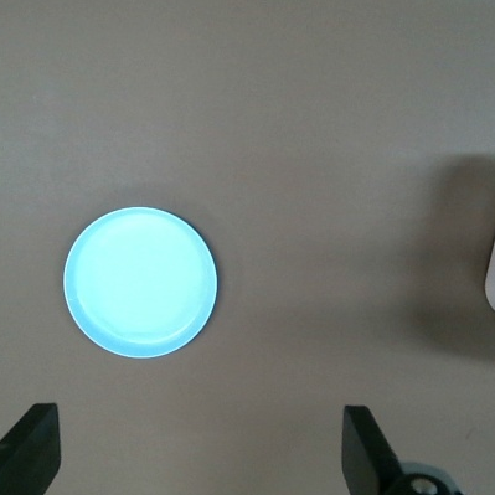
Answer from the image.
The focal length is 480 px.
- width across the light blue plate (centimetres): 19
